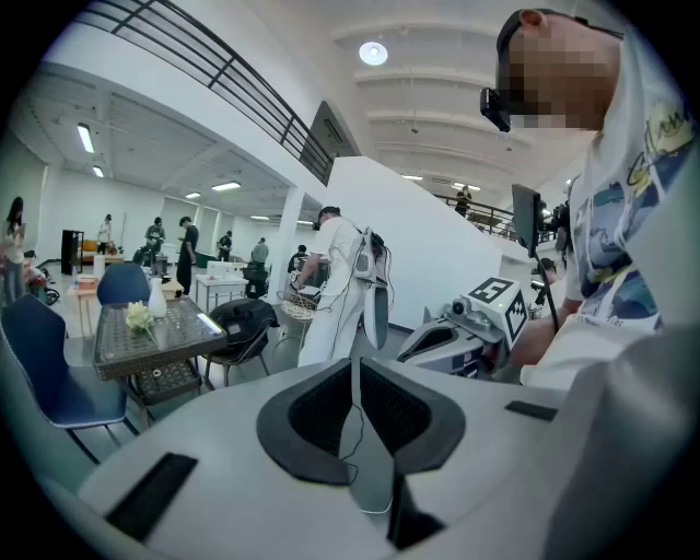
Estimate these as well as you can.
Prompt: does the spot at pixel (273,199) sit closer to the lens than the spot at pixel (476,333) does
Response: no

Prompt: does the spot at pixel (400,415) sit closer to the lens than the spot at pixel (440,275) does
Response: yes

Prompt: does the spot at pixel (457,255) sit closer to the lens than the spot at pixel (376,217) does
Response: yes

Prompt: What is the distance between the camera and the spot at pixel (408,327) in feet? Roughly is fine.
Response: approx. 10 feet

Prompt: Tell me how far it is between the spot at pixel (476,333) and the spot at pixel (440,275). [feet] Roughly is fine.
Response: approx. 11 feet

